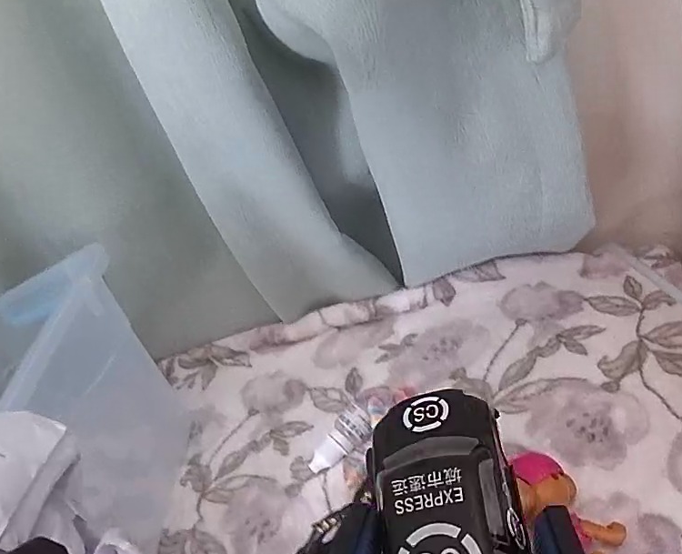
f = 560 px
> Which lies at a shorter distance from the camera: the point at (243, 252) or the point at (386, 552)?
the point at (386, 552)
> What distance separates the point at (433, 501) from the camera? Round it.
10 cm
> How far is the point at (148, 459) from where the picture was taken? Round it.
37 cm
